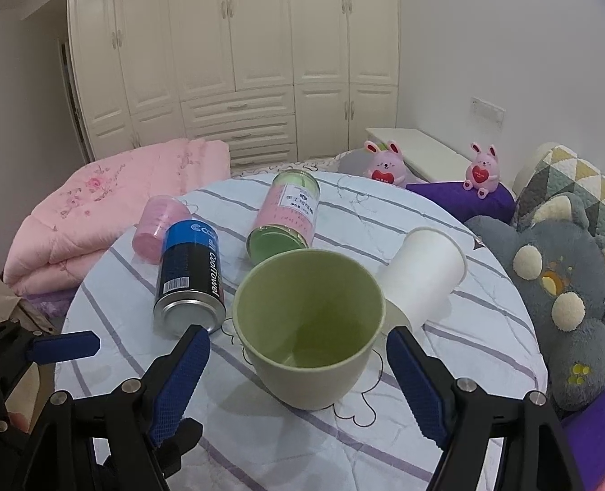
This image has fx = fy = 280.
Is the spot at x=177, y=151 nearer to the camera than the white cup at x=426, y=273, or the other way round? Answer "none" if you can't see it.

The closer one is the white cup at x=426, y=273.

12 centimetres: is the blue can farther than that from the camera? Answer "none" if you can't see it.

yes

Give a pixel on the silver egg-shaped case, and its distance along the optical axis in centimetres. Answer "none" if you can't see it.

none

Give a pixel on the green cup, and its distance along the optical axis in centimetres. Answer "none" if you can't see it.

x=308, y=332, 20 centimetres

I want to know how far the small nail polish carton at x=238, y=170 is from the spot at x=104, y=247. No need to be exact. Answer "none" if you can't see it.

none

